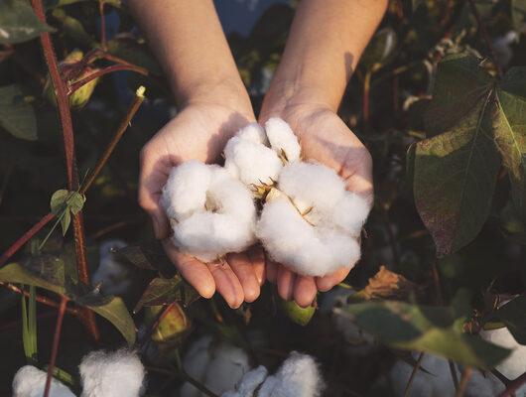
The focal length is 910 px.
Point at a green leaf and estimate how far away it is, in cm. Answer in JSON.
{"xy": [458, 155], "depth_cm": 72.0}
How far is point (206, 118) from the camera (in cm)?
83.7
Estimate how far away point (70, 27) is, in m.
0.895
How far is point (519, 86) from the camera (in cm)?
72.7
